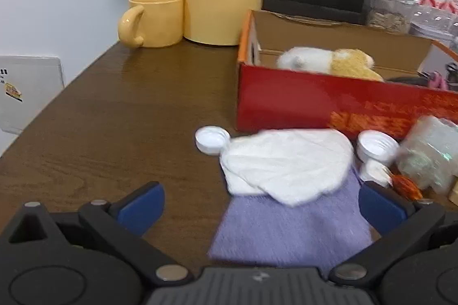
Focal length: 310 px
> Is the plush toy lost if only the right half of the frame is kept?
No.
> Does the right half of the photo contain more or less of the plush toy than the left half?
More.
